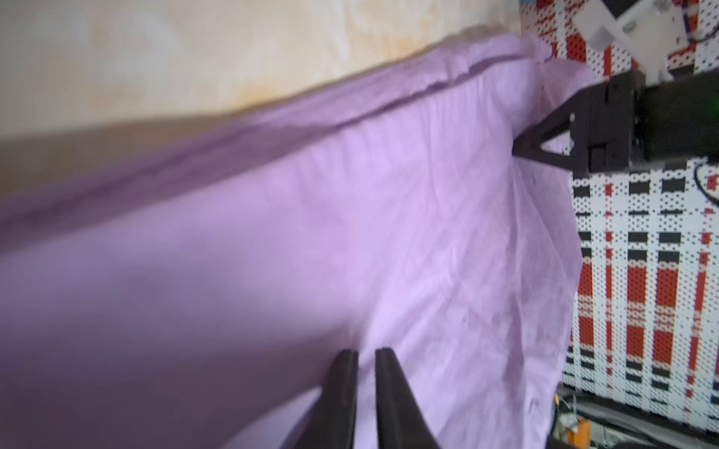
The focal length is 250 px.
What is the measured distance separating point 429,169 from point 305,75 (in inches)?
2.82

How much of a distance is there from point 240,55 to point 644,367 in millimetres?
764

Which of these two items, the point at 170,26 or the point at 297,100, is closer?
the point at 170,26

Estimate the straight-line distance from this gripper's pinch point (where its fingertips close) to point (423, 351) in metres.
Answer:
0.043

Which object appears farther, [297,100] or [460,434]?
[460,434]

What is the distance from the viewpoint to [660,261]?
1.350 feet

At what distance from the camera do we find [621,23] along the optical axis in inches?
8.01

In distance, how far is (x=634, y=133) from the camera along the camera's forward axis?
0.190 m

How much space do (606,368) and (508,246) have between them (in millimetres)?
570

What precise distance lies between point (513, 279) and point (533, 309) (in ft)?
0.102

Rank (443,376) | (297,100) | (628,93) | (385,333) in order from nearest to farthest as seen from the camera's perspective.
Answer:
(297,100) → (385,333) → (443,376) → (628,93)

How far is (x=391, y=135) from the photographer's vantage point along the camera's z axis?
0.319 ft

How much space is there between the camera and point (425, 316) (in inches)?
5.02

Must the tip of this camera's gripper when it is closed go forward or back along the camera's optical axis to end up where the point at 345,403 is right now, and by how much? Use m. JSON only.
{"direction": "back", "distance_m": 0.028}

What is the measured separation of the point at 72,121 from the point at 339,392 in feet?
0.270

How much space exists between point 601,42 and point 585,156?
0.321 ft

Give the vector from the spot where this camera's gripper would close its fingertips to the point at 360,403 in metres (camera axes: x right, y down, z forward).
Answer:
(-0.001, 0.015, 0.001)

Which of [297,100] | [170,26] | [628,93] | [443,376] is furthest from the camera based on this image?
[628,93]

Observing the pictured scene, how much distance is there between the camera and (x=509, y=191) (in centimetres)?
22.5

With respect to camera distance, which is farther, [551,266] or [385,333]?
[551,266]

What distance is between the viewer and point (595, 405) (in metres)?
0.542

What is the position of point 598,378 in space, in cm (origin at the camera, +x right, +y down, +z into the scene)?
(50.4, 31.3, 53.6)

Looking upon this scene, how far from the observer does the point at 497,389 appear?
0.518 feet

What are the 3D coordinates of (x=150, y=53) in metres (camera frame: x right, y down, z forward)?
(-0.045, -0.034, 0.054)

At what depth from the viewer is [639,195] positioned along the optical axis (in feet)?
1.305

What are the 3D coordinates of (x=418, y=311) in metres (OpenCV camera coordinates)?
(0.028, 0.041, 0.124)

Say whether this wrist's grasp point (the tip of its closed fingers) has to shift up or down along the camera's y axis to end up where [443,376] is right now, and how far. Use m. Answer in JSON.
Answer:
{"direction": "down", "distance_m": 0.026}
